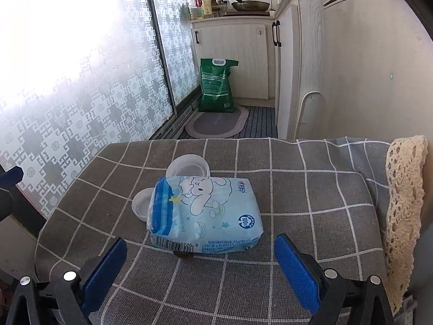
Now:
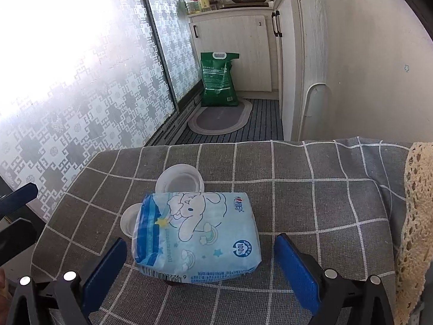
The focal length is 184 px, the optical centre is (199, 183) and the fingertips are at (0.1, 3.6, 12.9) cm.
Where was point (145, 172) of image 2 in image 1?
[154, 162]
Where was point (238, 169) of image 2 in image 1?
[240, 161]
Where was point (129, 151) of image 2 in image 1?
[139, 143]
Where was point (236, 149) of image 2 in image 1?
[238, 144]
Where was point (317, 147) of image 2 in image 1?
[309, 144]
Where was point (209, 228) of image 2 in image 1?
[216, 205]
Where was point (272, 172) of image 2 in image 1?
[270, 163]
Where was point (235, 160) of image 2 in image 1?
[237, 153]
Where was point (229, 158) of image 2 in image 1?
[232, 151]
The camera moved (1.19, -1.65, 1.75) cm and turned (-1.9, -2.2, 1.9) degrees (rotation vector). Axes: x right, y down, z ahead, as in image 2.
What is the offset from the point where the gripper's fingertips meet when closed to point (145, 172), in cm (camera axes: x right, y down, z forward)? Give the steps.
In image 1: (154, 162)
Lens distortion: too large to triangulate
Estimated depth ≈ 17.4 cm
Right of the camera ≈ -5.3 cm
Down from the camera ≈ -1.1 cm
From the fingertips = (right, down, depth) − fingertips = (-5.3, -1.1, 17.4) − (0.1, 3.6, 12.9) = (-5.4, -4.7, 4.5) cm
Between the fingers? no
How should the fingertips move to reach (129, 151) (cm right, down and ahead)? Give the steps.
In image 1: (139, 143)
Lens distortion: small
Without the rotation = (139, 143) rotated by (1.9, 2.2, -1.9) degrees = (145, 139)
Disparity in x = 145 − 129 = 16 px
Pixels from centre = 145 − 199 = -54 px
Depth = (focal length × move right − pixels from centre × move ahead) ÷ disparity = (184 × 1.19 − (-54) × 1.75) ÷ 16 = (218.96 − (-94.5)) ÷ 16 = 313.46 ÷ 16 = 19.6 cm
Right of the camera ≈ -7.9 cm
Down from the camera ≈ -3.7 cm
From the fingertips = (right, down, depth) − fingertips = (-7.9, -3.7, 19.6) − (0.1, 3.6, 12.9) = (-8.0, -7.3, 6.7) cm
Between the fingers? no
